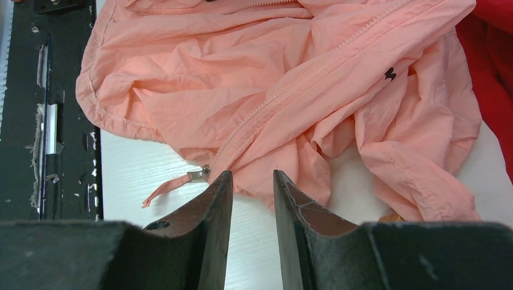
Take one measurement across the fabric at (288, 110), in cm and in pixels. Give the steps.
Actual span ~ 45.2 cm
Edge pixels: (83, 110), (478, 110)
Span in pixels = 478 - 83 = 395 px
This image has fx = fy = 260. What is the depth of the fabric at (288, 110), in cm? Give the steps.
Depth = focal length * actual span / span in pixels = 260 * 45.2 / 395 = 29.8 cm
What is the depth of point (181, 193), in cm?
28.3
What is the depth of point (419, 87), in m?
0.242
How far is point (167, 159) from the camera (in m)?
0.297
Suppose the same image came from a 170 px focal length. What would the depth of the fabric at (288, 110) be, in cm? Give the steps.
Depth = focal length * actual span / span in pixels = 170 * 45.2 / 395 = 19.5 cm
